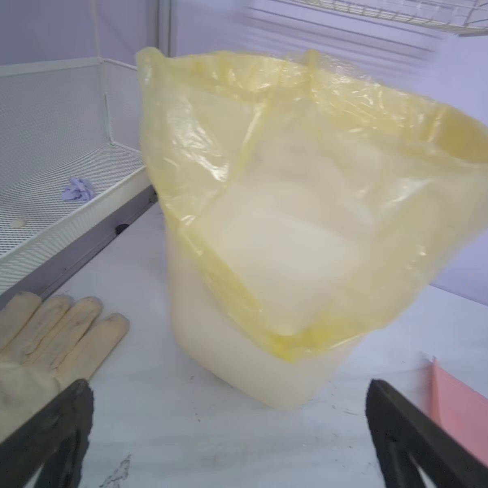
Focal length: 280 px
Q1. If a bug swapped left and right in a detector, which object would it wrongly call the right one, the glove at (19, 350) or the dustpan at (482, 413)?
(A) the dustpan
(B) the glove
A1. B

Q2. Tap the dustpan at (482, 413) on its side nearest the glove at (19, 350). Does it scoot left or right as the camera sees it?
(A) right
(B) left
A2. A

